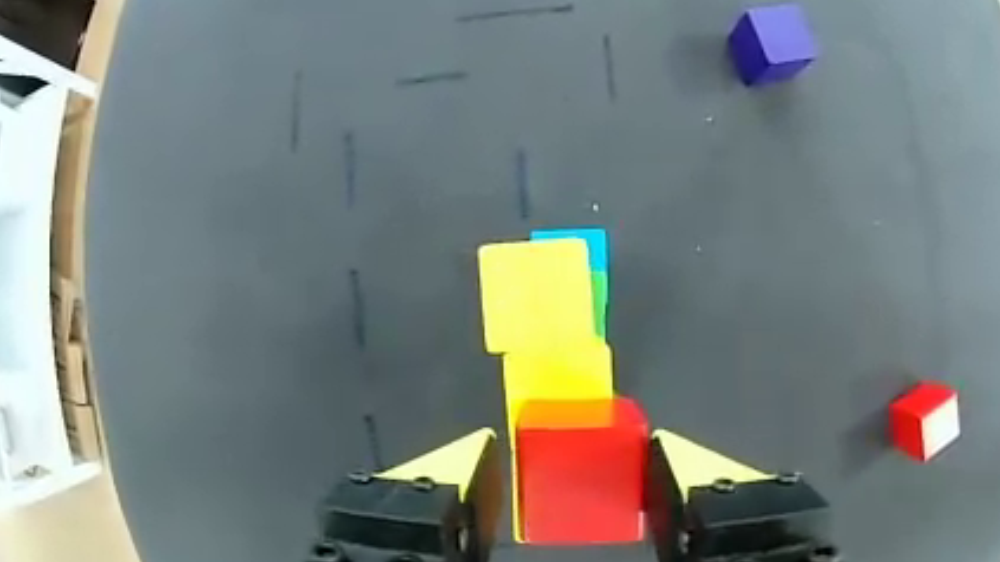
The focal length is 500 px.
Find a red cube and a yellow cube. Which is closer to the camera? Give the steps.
Red cube: at (923, 416), depth ≈ 20.1 cm
Yellow cube: at (535, 284), depth ≈ 13.7 cm
Compare the depths: 13.7 < 20.1
Answer: yellow cube
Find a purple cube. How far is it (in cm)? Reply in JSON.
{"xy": [771, 43], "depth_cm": 20.7}
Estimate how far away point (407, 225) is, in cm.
22.4
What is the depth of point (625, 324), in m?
0.23
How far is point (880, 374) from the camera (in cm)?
23.1
